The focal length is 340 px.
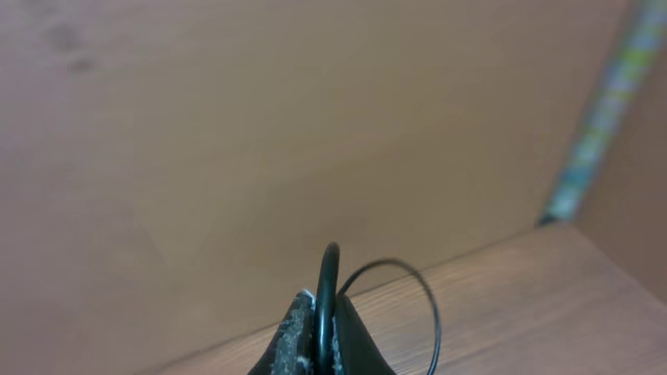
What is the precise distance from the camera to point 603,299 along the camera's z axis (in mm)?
565

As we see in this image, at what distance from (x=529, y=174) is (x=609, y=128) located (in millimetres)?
145

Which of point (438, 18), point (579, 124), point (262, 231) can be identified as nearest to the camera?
point (438, 18)

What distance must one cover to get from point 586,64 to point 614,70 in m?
0.062

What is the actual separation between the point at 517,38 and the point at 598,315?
1.537ft

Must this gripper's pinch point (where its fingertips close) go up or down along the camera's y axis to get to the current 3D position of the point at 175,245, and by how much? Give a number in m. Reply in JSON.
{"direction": "down", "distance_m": 0.047}

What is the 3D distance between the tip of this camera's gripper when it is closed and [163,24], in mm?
314

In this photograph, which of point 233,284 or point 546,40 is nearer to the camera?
point 546,40

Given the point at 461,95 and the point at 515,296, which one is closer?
the point at 461,95

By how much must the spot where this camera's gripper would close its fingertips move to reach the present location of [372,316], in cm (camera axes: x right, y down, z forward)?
(7.7, 20.5, 52.4)

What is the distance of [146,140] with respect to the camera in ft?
1.190

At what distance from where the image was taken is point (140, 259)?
18.06 inches

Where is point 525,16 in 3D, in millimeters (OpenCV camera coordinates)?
(227, -198, 390)

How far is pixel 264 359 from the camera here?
60 mm

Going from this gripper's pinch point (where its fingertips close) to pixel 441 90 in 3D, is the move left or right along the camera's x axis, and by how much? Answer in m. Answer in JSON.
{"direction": "right", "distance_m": 0.139}

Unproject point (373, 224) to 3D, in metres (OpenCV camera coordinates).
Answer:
(0.069, 0.062, 0.544)

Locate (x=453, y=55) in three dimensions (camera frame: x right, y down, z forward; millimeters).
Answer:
(145, -153, 397)

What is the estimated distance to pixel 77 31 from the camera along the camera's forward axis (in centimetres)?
28.9

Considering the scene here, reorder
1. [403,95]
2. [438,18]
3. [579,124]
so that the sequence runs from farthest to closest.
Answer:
[579,124], [403,95], [438,18]

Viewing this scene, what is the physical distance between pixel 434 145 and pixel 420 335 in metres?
0.332

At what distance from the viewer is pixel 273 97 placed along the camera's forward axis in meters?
0.372

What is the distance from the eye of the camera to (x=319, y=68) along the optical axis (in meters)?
0.365

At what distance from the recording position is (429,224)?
58.6 centimetres

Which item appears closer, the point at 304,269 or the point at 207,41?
the point at 207,41

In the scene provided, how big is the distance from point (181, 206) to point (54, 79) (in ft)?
0.602

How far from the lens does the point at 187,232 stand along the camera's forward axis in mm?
454

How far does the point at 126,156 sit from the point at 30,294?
0.846ft
